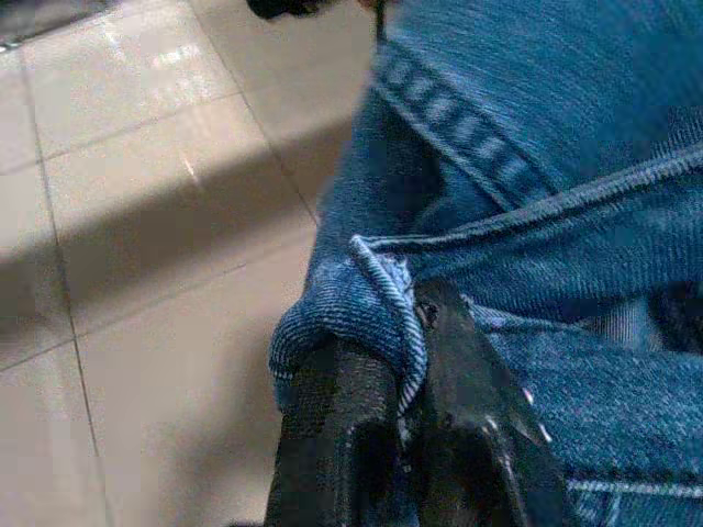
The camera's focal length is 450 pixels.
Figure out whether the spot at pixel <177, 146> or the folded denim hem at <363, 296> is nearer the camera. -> The folded denim hem at <363, 296> sits closer.
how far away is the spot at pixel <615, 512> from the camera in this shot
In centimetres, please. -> Around 7.6 cm.
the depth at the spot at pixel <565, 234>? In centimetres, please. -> 9.8 cm or so.
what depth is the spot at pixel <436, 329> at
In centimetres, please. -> I'd say 7.1 cm.
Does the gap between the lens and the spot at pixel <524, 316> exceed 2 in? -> Yes
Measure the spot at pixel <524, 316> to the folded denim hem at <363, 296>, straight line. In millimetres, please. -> Roughly 47 mm.
